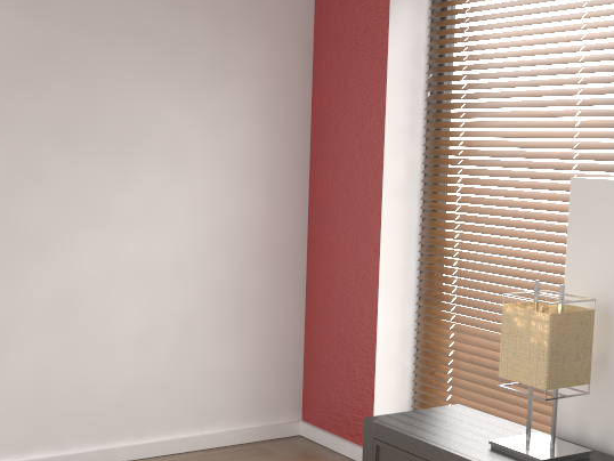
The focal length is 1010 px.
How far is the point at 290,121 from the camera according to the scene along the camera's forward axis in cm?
432

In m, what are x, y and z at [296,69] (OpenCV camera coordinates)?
(-0.05, -0.68, 4.32)

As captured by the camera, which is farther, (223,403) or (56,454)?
(223,403)

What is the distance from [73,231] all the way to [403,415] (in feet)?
4.71

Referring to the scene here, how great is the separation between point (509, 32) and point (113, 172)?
1546 millimetres

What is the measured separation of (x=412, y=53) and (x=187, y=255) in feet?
3.91

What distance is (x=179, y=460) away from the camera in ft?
13.3

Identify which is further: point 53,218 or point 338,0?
point 338,0

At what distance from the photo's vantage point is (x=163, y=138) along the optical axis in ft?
13.1

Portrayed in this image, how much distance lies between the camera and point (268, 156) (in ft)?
14.0

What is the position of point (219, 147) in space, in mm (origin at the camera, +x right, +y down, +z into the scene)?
(-358, -338, 4139)

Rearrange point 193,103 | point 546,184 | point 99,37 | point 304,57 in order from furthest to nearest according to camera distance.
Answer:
1. point 304,57
2. point 193,103
3. point 99,37
4. point 546,184

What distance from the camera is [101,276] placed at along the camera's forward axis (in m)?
3.89

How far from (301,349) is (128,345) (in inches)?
33.2

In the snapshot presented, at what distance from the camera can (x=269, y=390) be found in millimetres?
4387

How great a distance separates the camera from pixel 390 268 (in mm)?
4058

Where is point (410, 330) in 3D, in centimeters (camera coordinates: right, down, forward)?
(41, 40, 414)

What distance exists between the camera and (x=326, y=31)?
4.27 meters

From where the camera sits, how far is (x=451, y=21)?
3932 millimetres

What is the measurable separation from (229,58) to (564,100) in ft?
4.44

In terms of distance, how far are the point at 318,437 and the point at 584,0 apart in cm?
205

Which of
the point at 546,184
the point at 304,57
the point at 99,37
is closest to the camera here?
the point at 546,184
